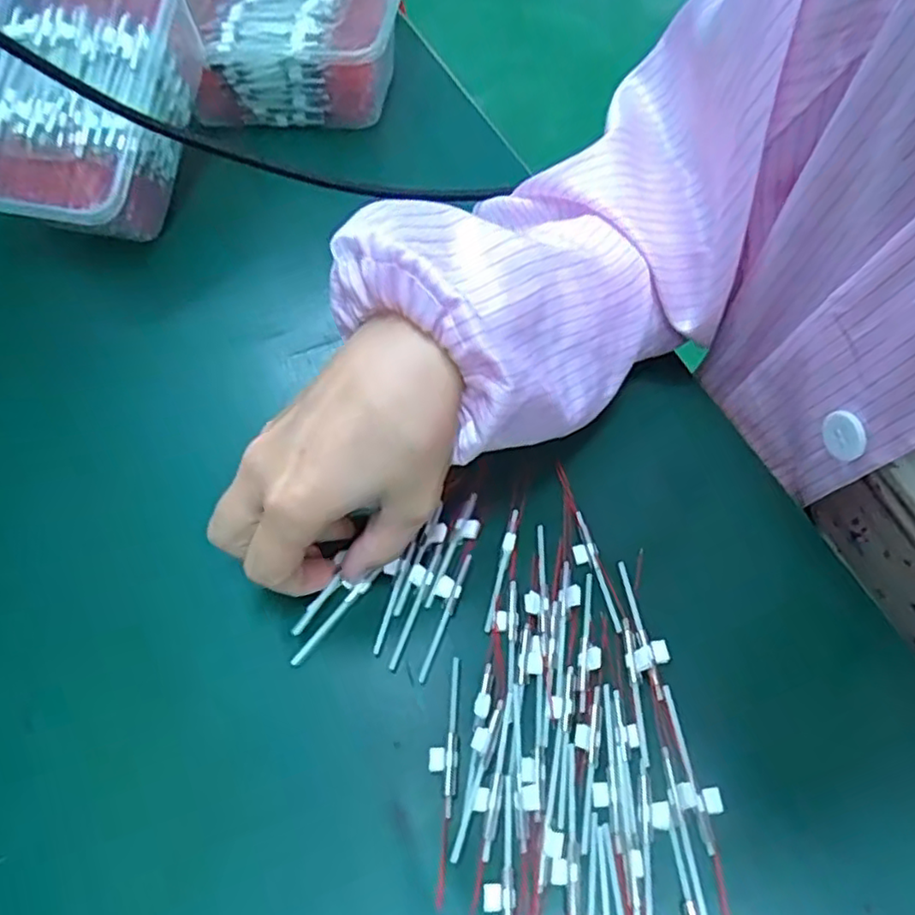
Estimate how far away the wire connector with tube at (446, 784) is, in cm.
25.2
